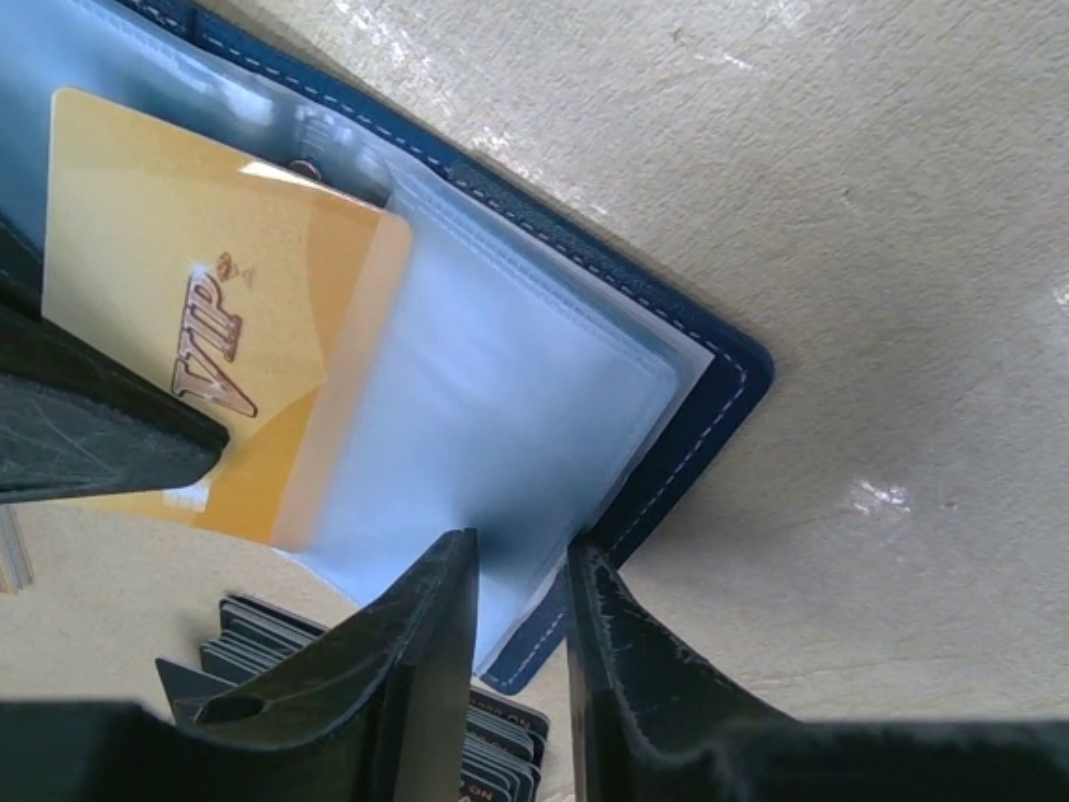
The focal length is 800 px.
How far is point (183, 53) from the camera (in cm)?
11.8
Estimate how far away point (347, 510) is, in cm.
16.2
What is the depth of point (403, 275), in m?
0.129
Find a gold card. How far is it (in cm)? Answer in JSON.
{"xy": [224, 269], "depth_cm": 13.0}
